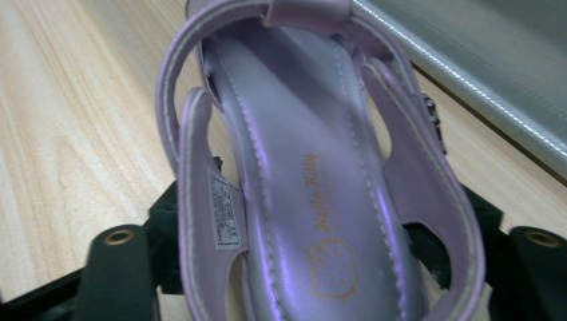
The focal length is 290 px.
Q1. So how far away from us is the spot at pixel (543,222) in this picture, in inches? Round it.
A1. 4 inches from the camera.

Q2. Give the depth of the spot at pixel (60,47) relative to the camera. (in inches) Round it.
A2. Roughly 6 inches.

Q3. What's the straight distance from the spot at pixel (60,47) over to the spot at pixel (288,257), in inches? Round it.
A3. Around 6 inches.

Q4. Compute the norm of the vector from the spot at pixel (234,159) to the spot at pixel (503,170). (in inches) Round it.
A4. Around 4 inches, point to point.

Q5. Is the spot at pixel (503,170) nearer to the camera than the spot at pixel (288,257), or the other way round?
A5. The spot at pixel (288,257) is closer to the camera.

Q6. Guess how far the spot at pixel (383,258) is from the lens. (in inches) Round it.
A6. Roughly 3 inches from the viewpoint.

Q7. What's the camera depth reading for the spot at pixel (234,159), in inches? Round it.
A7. It's roughly 4 inches from the lens.

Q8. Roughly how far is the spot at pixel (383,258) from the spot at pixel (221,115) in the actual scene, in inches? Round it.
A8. Looks like 3 inches.

